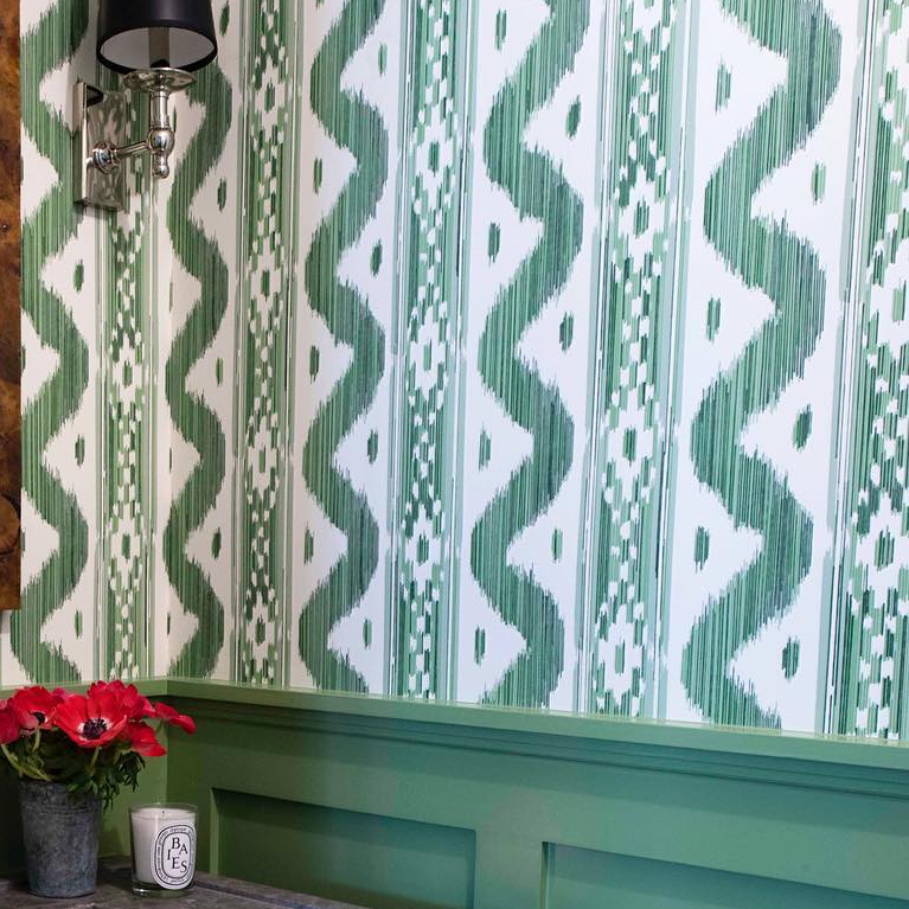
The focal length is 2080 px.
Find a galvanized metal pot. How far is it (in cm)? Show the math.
Location: (59, 838)
Endpoints: (50, 783), (70, 898)
Size in pixels = sqrt((70 - 50)^2 + (898 - 783)^2) = 117 px
Real size: about 11.4 cm
Distance from the camera = focal length * real size / size in pixels = 2080 * 11.4 / 117 = 202.7 cm
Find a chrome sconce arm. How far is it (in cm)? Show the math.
Location: (114, 139)
Endpoints: (79, 204), (164, 68)
Size in pixels = sqrt((164 - 79)^2 + (204 - 68)^2) = 160 px
Real size: about 16.8 cm
Distance from the camera = focal length * real size / size in pixels = 2080 * 16.8 / 160 = 218.4 cm
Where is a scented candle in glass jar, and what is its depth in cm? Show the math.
Location: (162, 847)
Endpoints: (158, 894), (167, 802)
Size in pixels = sqrt((167 - 158)^2 + (894 - 802)^2) = 92 px
Real size: about 9.0 cm
Distance from the camera = focal length * real size / size in pixels = 2080 * 9.0 / 92 = 203.5 cm
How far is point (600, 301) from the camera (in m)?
1.922
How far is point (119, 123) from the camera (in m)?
2.214
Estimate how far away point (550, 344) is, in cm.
195.6
